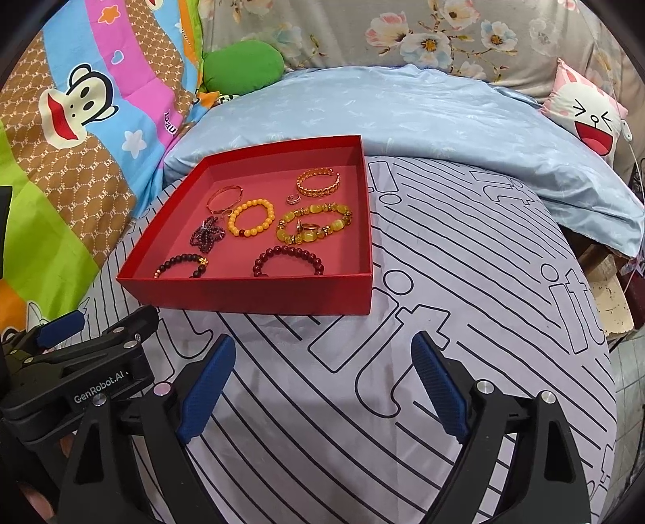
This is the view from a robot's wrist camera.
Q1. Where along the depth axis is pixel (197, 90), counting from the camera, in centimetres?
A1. Its depth is about 57.2 cm.

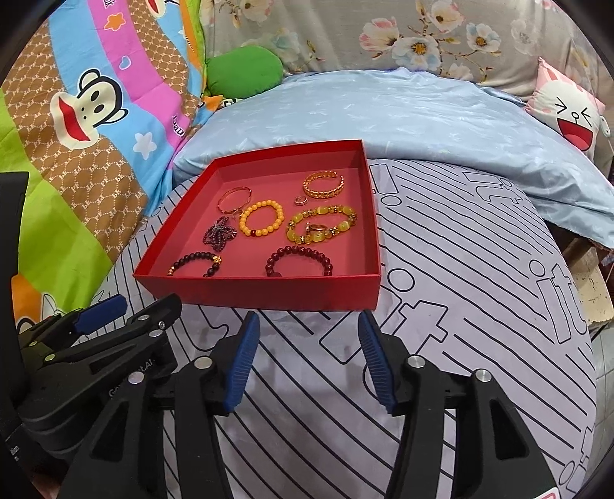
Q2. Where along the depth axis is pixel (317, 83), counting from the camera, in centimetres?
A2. Its depth is about 74.2 cm.

